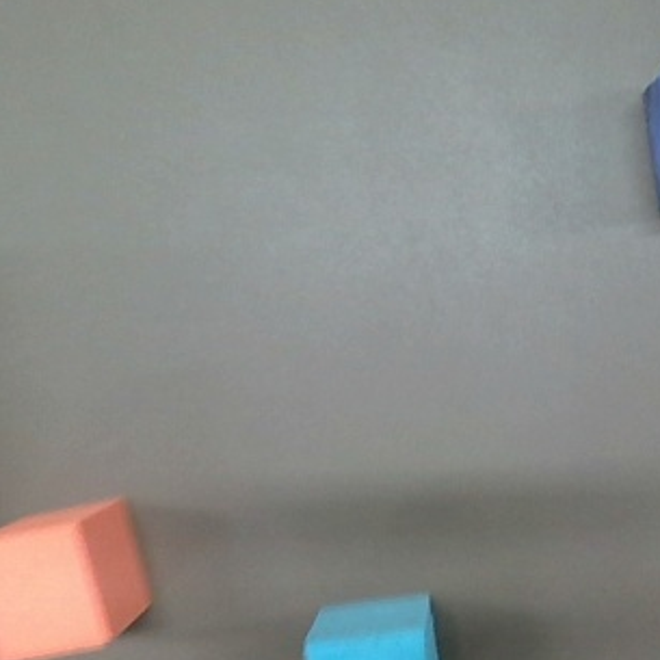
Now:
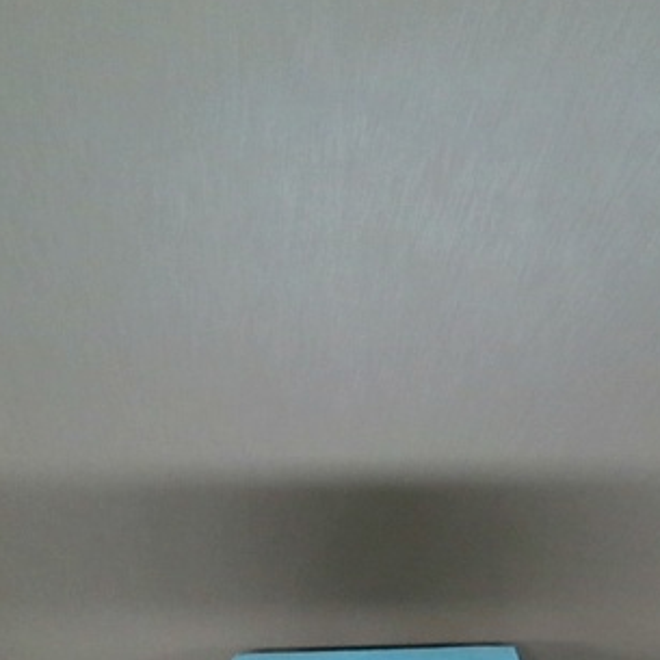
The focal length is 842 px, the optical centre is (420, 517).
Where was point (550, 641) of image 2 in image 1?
[460, 584]
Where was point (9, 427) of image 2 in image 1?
[239, 503]
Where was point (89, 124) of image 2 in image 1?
[271, 388]
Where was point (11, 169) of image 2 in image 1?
[241, 405]
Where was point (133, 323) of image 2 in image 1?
[288, 462]
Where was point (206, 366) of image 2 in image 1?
[317, 477]
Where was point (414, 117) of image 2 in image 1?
[395, 382]
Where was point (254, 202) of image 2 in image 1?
[335, 415]
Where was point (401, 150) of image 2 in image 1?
[391, 394]
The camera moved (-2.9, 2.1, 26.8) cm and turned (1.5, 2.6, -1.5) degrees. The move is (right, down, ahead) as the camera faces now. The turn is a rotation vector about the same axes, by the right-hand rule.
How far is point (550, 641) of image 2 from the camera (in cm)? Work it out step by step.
Match in image 1: (460, 584)
Lens distortion: small
Corrected for the turn = (460, 584) rotated by (-1.5, -2.6, 1.5) degrees = (420, 607)
Parallax in x = 420 − 550 = -130 px
Pixels from centre = 420 − 420 = 0 px
Depth = (focal length × move right − pixels from centre × move ahead) / parallax = (842 × (-2.9) − 0 × 26.8) / (-130) = (-2441.8 − 0) / (-130) = -2441.8 / (-130) = 18.8 cm
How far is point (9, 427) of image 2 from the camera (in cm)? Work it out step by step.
Match in image 1: (239, 503)
Lens distortion: small
Corrected for the turn = (239, 503) rotated by (-1.5, -2.6, 1.5) degrees = (199, 520)
Parallax in x = 199 − 9 = 190 px
Pixels from centre = 199 − 420 = -221 px
Depth = (focal length × move right − pixels from centre × move ahead) / parallax = (842 × (-2.9) − (-221) × 26.8) / 190 = (-2441.8 − (-5922.8)) / 190 = 3481 / 190 = 18.3 cm
